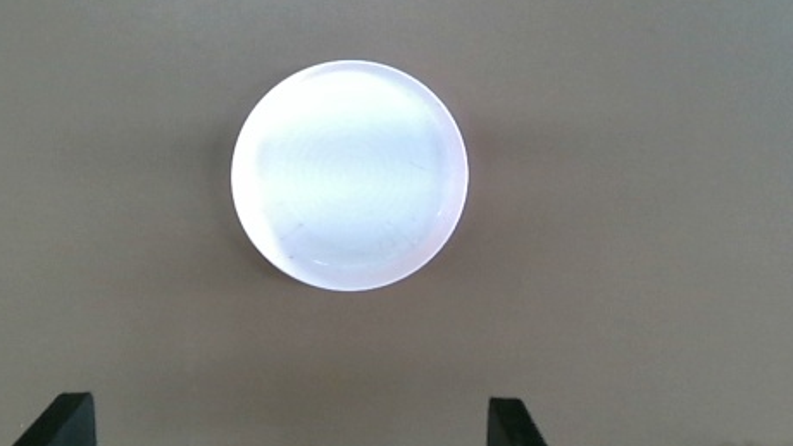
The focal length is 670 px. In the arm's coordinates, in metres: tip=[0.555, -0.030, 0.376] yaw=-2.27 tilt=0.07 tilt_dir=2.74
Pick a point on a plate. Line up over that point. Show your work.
Plate: pixel (350, 159)
Going straight down, the gripper lands at: (314, 160)
Error right in the image ~ 0.028 m
Error up in the image ~ 0.000 m
Image right, in the arm's axes = (cos(yaw), sin(yaw)) = (cos(-2.27), sin(-2.27)) = (-0.644, -0.765)
Image up, in the arm's axes = (-sin(yaw), cos(yaw)) = (0.765, -0.644)
Move = error right * image right + error up * image up = 0.028 * (-0.644, -0.765) + 0.000 * (0.765, -0.644) = (-0.018, -0.021) m
New position = tip + move = (0.555, -0.030) + (-0.018, -0.021) = (0.537, -0.051) m
Distance to move = sqrt((-0.018)**2 + (-0.021)**2) = 0.028 m
Lined up before moving (within 0.02 m)? 0.028 >= 0.02, so no
